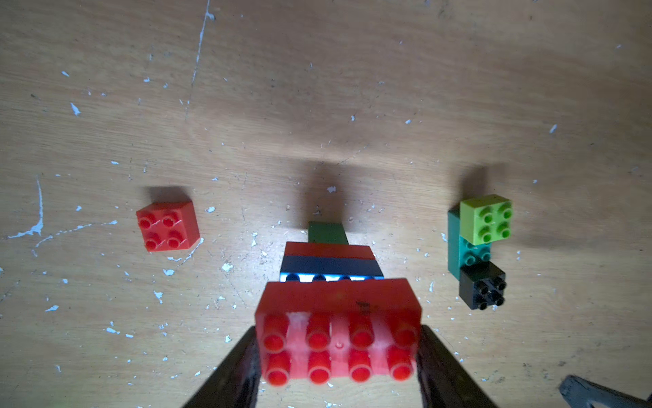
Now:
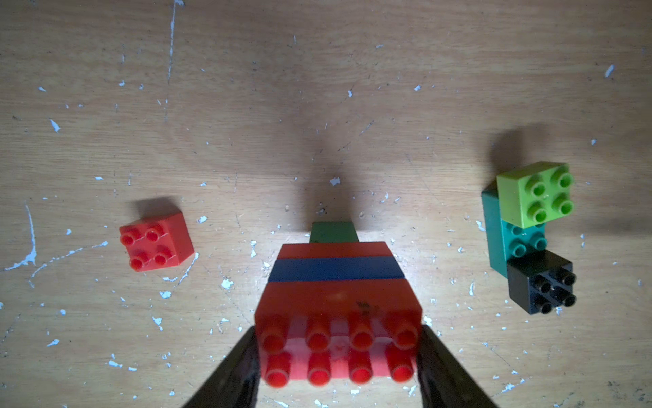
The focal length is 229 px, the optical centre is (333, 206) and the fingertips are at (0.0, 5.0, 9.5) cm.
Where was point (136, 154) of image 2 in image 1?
[154, 145]
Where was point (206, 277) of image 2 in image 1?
[208, 260]
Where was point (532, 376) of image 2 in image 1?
[469, 356]
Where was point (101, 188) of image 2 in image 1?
[116, 172]
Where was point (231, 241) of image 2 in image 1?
[235, 230]
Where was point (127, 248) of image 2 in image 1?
[142, 230]
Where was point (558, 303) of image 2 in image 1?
[492, 303]
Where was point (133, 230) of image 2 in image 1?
[149, 215]
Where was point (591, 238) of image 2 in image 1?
[524, 254]
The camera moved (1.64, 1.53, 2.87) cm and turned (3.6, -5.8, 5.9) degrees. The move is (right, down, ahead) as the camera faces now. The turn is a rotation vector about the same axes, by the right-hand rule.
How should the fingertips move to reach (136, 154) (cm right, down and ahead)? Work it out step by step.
Same point in image 1: (154, 145)
Lens distortion: small
Corrected for the turn = (154, 145) rotated by (-3.6, 5.8, -5.9) degrees = (186, 180)
Shift in x = 186 - 136 = 50 px
Pixels from centre = 186 - 333 = -147 px
Depth = (focal length × move right - pixels from centre × move ahead) / shift = (229 × 1.64 - (-147) × 2.87) / 50 = (375.56 - (-421.89)) / 50 = 797.45 / 50 = 15.9 cm
Right of the camera ≈ -13.7 cm
Down from the camera ≈ -3.4 cm
Offset = (right, down, depth) - fingertips = (-13.7, -3.4, 15.9) - (0.0, 5.0, 9.5) = (-13.7, -8.4, 6.4) cm
If I closed now, would that point be between the fingertips? no
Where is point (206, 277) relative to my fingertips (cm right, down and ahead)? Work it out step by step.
Same point in image 1: (208, 260)
Lens distortion: small
Corrected for the turn = (208, 260) rotated by (-3.6, 5.8, -5.9) degrees = (241, 284)
Shift in x = 241 - 206 = 35 px
Pixels from centre = 241 - 333 = -92 px
Depth = (focal length × move right - pixels from centre × move ahead) / shift = (229 × 1.64 - (-92) × 2.87) / 35 = (375.56 - (-264.04)) / 35 = 639.6 / 35 = 18.3 cm
Right of the camera ≈ -10.2 cm
Down from the camera ≈ 5.3 cm
Offset = (right, down, depth) - fingertips = (-10.2, 5.3, 18.3) - (0.0, 5.0, 9.5) = (-10.2, 0.3, 8.8) cm
If I closed now, would that point be between the fingertips? no
